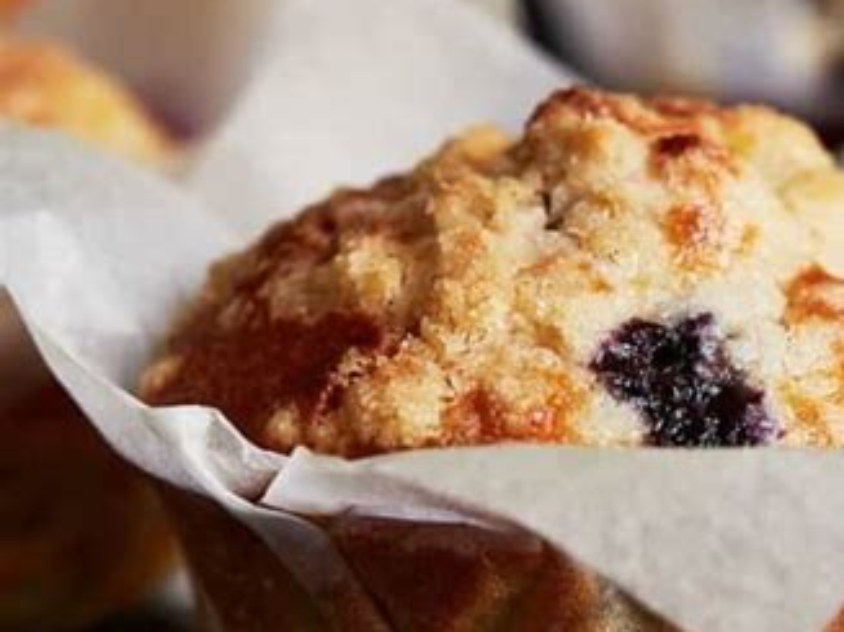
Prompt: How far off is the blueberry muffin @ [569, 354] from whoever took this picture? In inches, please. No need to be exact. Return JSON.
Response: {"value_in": 14}

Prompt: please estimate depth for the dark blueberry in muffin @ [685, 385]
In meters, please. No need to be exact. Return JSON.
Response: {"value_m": 0.35}

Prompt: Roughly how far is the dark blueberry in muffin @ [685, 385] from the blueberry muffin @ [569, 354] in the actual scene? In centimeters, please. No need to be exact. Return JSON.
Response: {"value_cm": 1}

